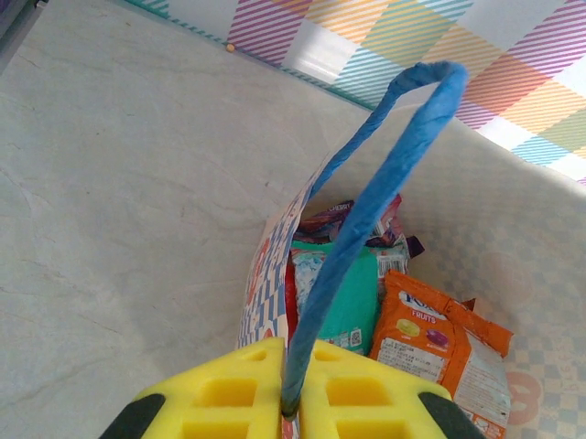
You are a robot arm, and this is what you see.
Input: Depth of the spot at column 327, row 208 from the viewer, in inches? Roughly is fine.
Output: 14 in
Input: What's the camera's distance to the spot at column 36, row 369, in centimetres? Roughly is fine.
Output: 31 cm
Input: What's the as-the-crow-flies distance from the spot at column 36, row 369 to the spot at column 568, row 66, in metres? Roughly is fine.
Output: 0.72 m
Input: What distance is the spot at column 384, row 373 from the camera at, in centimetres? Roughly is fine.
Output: 7 cm
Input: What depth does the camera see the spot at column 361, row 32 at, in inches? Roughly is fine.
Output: 19 in
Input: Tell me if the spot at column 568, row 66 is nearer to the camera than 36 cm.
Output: no
